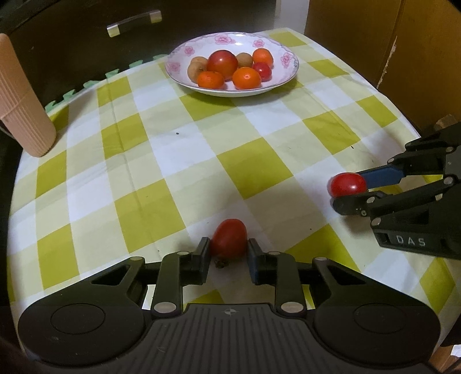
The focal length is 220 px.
narrower than 1 cm, the small red tomato at (228, 244)? (Y/N)
N
Which one's nearer, the flowered bowl or the small red tomato at (228, 244)? Reply in plain English.
Of the two, the flowered bowl and the small red tomato at (228, 244), the one nearest the camera is the small red tomato.
